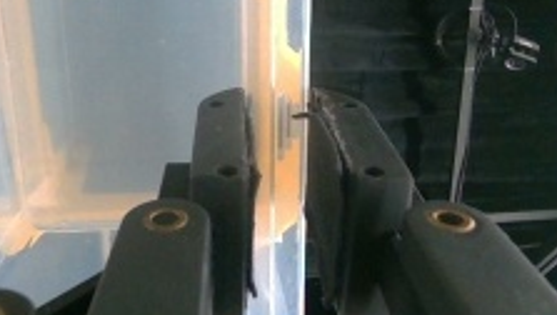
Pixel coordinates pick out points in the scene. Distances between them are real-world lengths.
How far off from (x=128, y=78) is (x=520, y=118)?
2.371m

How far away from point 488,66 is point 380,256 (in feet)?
7.496

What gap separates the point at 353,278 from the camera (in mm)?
84

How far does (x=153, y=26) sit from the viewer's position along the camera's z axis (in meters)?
0.178

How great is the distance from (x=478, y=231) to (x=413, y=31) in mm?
2118

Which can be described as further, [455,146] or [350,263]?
[455,146]

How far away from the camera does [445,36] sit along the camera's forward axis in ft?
6.849

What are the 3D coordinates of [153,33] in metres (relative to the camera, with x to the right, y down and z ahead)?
(-0.042, -0.042, 0.179)

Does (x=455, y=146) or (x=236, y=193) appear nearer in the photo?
(x=236, y=193)

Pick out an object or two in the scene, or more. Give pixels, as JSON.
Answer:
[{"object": "thin clear drawer wall", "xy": [106, 11]}]

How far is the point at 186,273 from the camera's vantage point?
6.3cm

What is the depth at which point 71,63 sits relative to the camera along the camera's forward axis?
0.586 ft

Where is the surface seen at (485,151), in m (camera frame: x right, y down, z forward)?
(0.856, -0.030, 2.337)

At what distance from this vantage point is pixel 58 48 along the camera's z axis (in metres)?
0.177

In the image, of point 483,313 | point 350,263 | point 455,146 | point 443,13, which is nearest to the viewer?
point 483,313

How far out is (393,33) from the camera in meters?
2.066

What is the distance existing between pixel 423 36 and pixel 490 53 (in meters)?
0.261

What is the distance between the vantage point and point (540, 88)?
2.272 m
